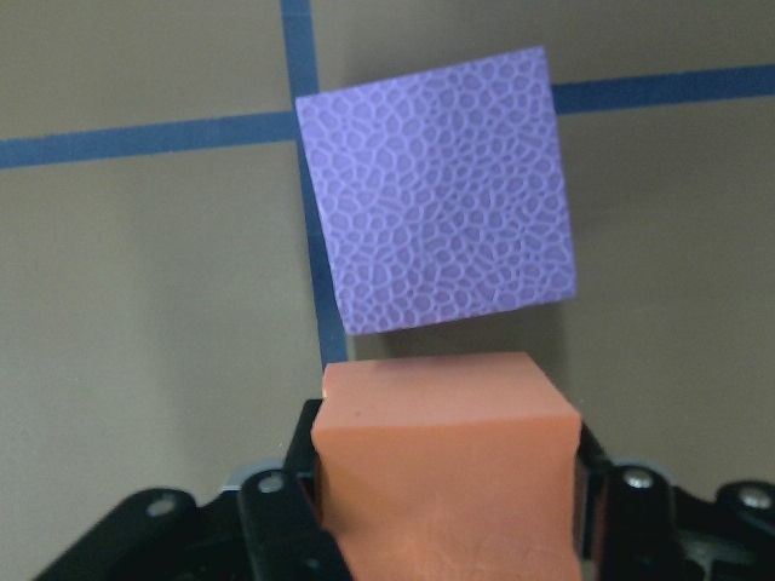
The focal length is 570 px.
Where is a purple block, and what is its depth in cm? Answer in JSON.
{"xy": [438, 206], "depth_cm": 13.6}
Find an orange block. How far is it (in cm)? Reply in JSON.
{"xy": [442, 472], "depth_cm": 12.8}
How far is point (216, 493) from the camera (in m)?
0.23
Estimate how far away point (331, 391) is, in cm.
14.5
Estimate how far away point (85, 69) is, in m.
0.19
